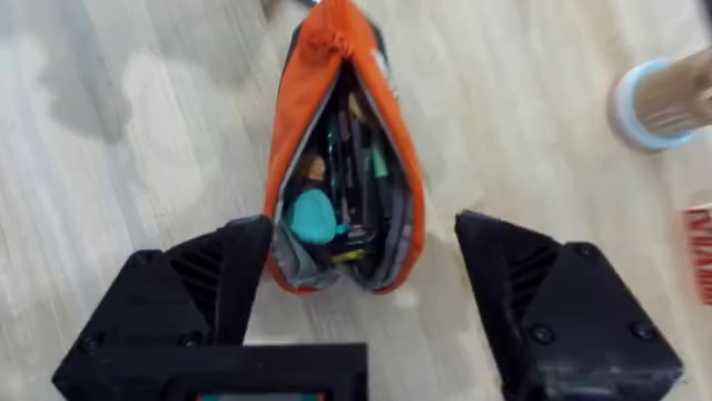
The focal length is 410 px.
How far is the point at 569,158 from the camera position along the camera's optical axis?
37.6 cm

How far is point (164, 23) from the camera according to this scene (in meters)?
0.344

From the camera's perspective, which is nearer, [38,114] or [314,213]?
[314,213]

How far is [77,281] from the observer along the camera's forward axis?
0.325m

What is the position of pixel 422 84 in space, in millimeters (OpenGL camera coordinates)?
(55, 99, -365)

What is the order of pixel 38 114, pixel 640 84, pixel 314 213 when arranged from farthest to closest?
1. pixel 640 84
2. pixel 38 114
3. pixel 314 213

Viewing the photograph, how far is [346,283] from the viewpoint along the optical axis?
0.347 m

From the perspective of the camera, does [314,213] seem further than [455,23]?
No

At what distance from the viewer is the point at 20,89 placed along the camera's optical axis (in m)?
0.329

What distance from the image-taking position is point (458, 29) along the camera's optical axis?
0.371m

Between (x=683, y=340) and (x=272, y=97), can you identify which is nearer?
(x=272, y=97)

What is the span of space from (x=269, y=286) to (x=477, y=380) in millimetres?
198

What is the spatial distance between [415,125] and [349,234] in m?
0.117

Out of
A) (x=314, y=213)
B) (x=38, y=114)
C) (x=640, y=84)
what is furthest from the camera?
(x=640, y=84)

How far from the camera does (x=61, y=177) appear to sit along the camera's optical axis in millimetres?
328

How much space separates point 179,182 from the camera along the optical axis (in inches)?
13.31

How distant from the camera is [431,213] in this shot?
35.9cm

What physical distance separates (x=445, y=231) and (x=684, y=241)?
234mm

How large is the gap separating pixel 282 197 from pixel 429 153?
0.160 m

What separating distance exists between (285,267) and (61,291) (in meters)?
0.197

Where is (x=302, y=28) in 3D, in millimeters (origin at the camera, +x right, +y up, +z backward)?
(-46, 130, -319)

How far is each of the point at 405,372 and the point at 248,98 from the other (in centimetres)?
27.0

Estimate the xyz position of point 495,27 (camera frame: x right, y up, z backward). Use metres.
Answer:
(0.124, 0.154, -0.375)
